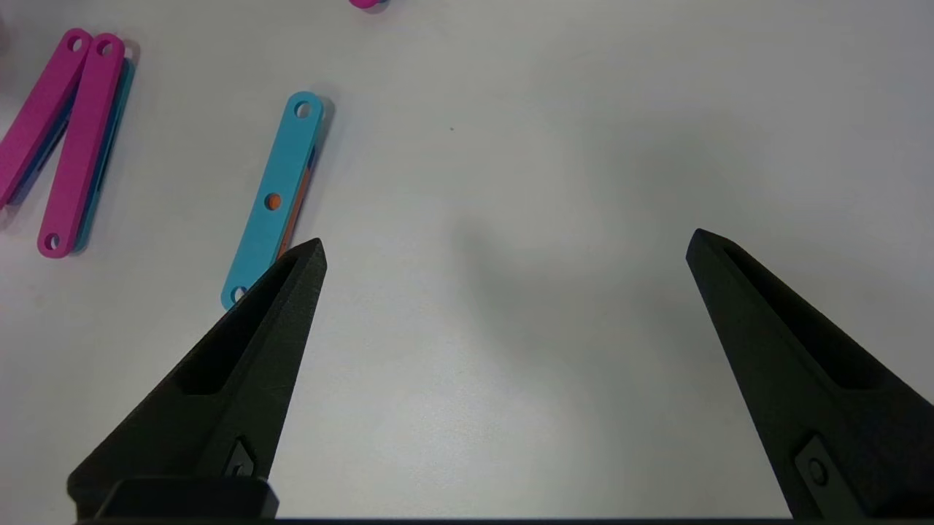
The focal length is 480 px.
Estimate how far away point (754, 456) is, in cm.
20.6
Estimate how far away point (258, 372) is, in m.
0.084
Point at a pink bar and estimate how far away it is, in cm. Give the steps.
Pixel: (102, 64)
Edge pixels: (52, 258), (111, 34)
Span in the image = sqrt((111 - 52)**2 + (258 - 34)**2) = 232 px
True span ~ 12.8 cm
Distance from the camera = focal length * true span / span in the image = 480 * 12.8 / 232 = 26.5 cm
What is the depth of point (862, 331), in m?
0.207
